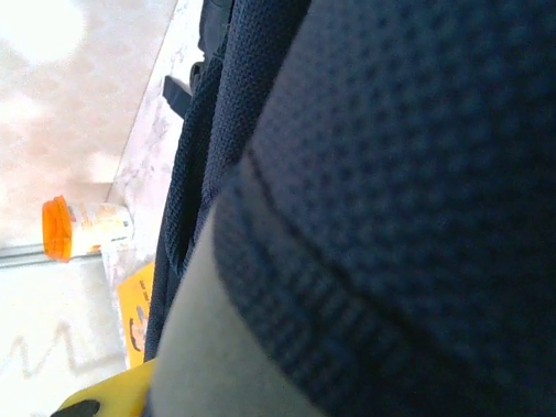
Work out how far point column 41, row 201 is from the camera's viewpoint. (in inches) 26.5 inches
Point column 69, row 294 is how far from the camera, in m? 0.813 metres
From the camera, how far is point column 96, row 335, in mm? 803 millimetres
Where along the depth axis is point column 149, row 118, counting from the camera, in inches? 21.8 inches
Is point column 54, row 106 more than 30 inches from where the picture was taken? No
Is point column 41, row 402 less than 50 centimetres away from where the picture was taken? No
